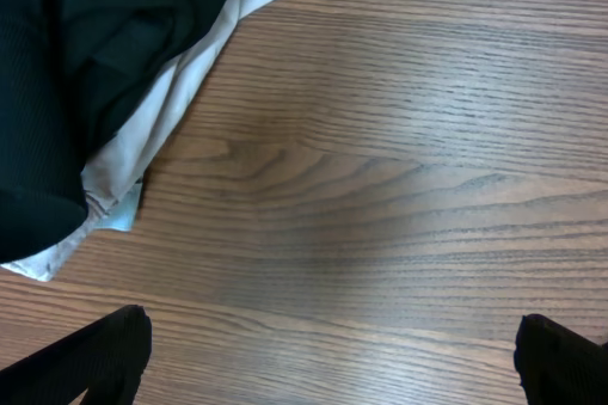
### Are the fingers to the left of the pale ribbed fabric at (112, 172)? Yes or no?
no

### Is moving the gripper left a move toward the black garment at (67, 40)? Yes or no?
yes

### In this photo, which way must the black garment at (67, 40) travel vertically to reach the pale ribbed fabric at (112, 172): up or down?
down

